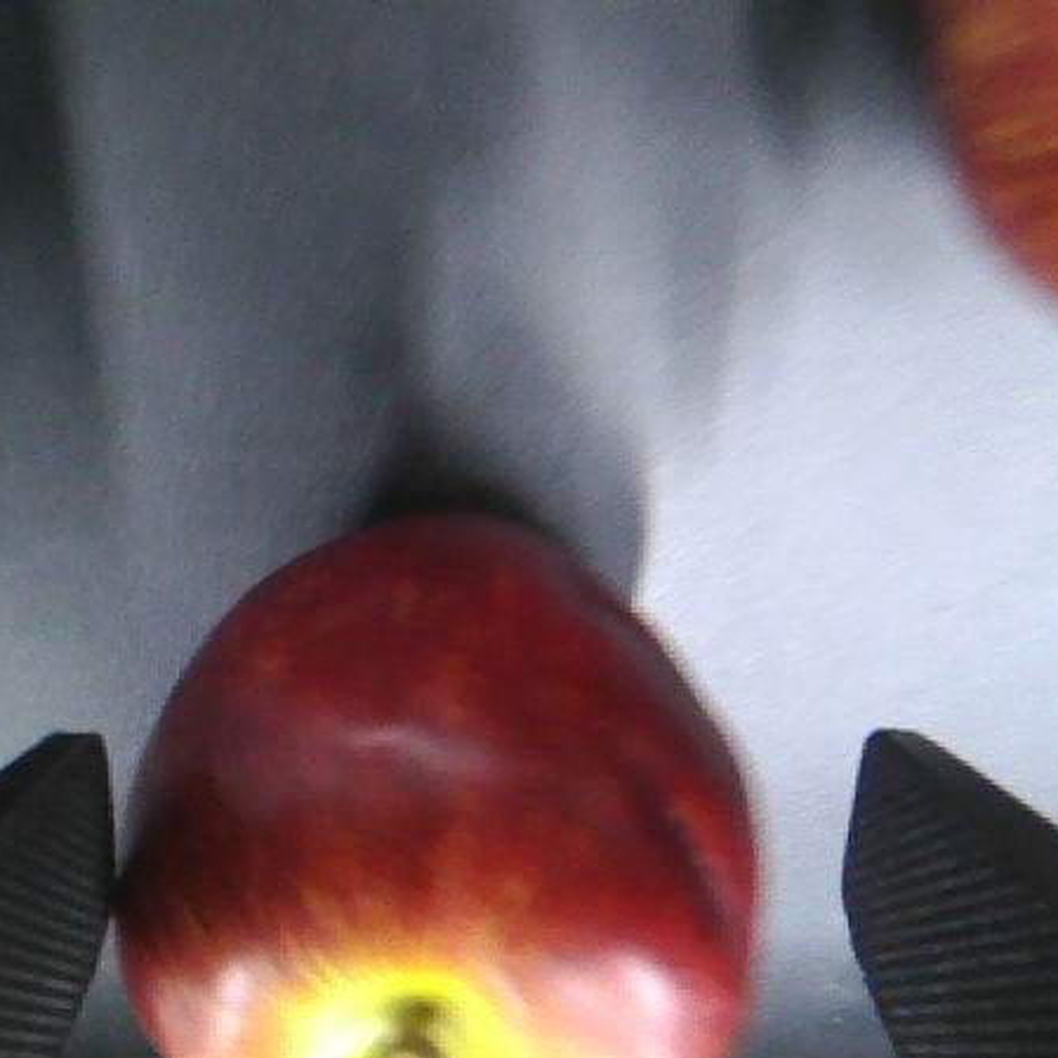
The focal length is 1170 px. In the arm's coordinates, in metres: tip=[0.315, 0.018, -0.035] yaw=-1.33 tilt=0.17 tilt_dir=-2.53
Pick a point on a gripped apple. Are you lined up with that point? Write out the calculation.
Gripped apple: at (434, 889)
Spot straight below the gripper: (488, 825)
Offset right in the picture ≈ -0.006 m
Offset up in the picture ≈ 0.006 m, ignoring height (the point only appears below the landing spot because of the viewpoint)
Picture right, in the arm's axes = (cos(yaw), sin(yaw)) = (cos(-1.33), sin(-1.33)) = (0.238, -0.971)
Picture up, in the arm's axes = (-sin(yaw), cos(yaw)) = (0.971, 0.238)
Move = offset right × picture right + offset up × picture up = -0.006 × (0.238, -0.971) + 0.006 × (0.971, 0.238) = (0.004, 0.007) m
New position = tip + move = (0.315, 0.018) + (0.004, 0.007) = (0.319, 0.025) m
Distance to move = √(0.004² + 0.007²) = 0.008 m
Lined up (within 0.02 m)? 0.008 < 0.02, so yes
